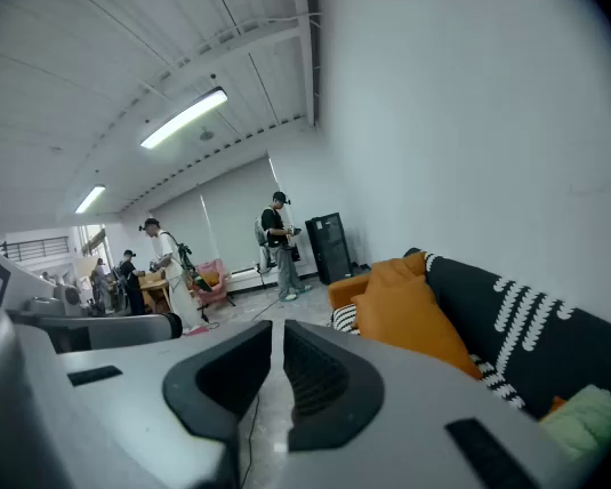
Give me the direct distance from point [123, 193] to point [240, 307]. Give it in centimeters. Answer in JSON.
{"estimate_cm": 357.2}
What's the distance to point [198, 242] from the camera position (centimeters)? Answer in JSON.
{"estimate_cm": 334.8}
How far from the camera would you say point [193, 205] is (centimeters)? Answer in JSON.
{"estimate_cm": 320.1}
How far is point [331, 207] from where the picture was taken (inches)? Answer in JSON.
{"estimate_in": 115.6}
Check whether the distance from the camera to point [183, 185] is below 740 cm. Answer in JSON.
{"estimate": true}
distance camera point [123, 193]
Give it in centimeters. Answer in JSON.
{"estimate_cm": 245.9}
